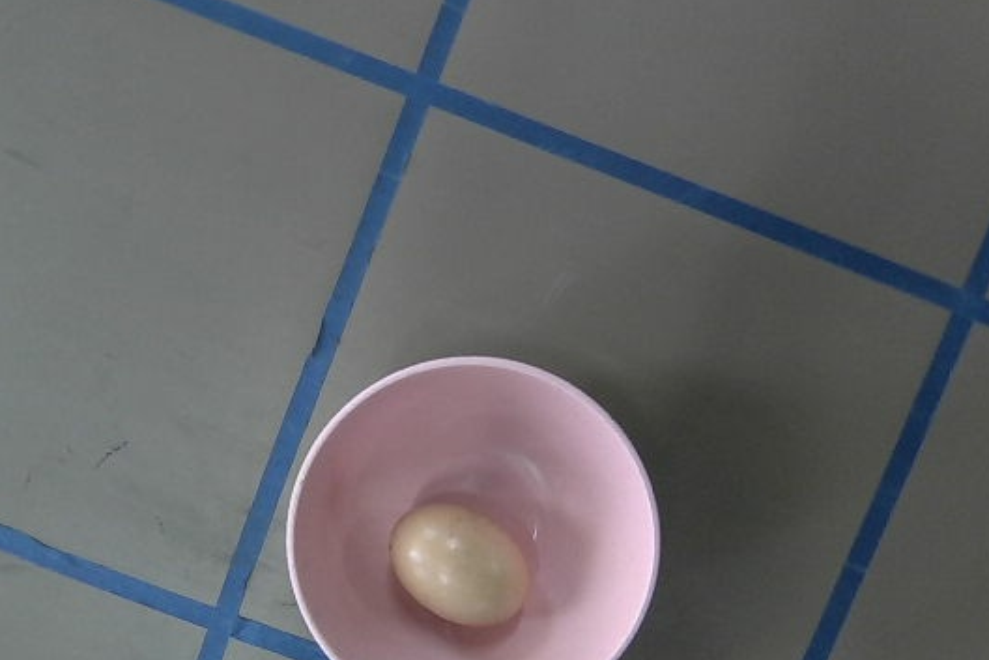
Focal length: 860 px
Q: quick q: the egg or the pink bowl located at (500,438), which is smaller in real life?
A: the egg
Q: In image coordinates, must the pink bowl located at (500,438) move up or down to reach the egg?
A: down
